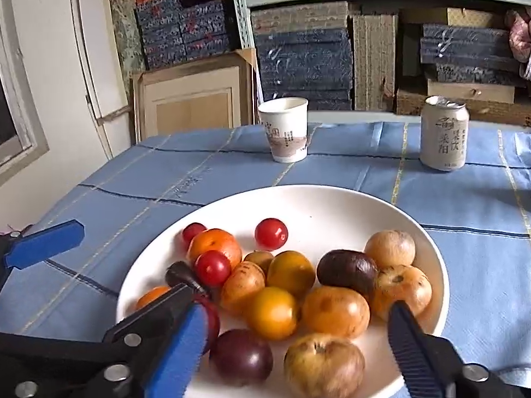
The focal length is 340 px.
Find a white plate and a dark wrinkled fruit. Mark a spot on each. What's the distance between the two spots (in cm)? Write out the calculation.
White plate: at (328, 208), depth ≈ 33.9 cm
Dark wrinkled fruit: at (347, 271), depth ≈ 21.2 cm
Offset across the image ≈ 4.5 cm
Depth offset = 33.9 - 21.2 = 12.7 cm
Distance = sqrt(offset across the image^2 + depth offset^2) = sqrt(4.5^2 + 12.7^2) = 13.5 cm
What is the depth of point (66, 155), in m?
1.187
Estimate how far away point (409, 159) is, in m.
0.461
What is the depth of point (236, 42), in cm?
130.1
